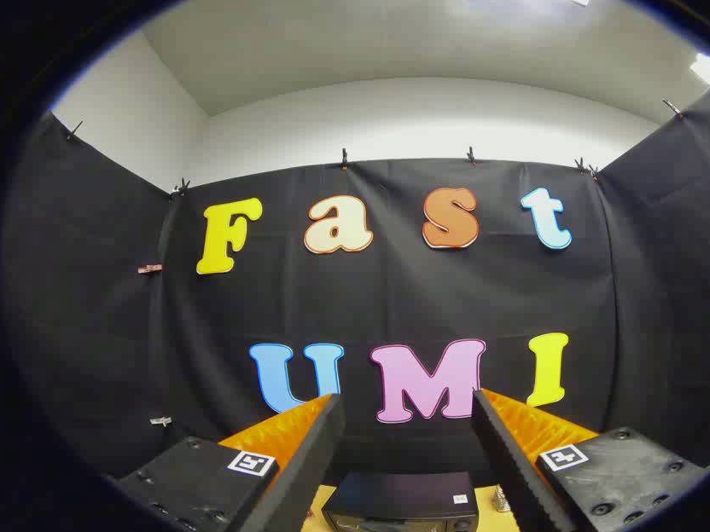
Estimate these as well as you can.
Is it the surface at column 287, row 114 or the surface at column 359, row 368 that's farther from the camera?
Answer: surface at column 287, row 114
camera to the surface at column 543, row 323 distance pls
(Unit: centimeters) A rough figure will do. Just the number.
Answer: 70
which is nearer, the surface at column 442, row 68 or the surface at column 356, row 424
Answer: surface at column 356, row 424
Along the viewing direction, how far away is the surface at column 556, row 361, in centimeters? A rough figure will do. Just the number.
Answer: 65
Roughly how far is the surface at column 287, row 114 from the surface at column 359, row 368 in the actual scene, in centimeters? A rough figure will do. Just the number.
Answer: 191
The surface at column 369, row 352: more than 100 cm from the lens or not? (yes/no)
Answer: No
